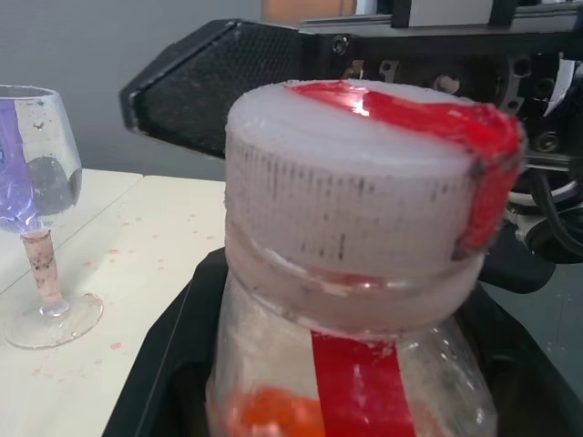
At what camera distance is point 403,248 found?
6.2 centimetres

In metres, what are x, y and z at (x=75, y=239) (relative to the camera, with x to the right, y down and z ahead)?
(-0.239, 0.019, 0.395)

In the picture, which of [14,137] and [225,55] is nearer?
[225,55]

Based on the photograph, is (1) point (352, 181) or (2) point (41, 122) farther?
(2) point (41, 122)

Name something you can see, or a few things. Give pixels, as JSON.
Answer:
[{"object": "clear bottle", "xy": [351, 382]}]

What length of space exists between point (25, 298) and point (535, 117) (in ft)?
1.217

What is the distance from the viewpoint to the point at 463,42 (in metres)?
0.089

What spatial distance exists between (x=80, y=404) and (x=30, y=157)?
0.518 feet

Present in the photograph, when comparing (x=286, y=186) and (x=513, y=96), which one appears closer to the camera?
(x=286, y=186)

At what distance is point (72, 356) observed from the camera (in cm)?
25.8

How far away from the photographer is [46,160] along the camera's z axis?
224mm

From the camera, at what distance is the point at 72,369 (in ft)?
0.815

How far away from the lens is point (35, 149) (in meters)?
0.217

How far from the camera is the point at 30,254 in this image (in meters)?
0.254

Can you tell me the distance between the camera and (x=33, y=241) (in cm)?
24.8

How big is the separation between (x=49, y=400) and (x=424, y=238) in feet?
0.873

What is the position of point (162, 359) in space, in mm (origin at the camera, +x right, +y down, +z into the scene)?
(-22, 23, 61)

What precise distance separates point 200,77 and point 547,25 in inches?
3.20
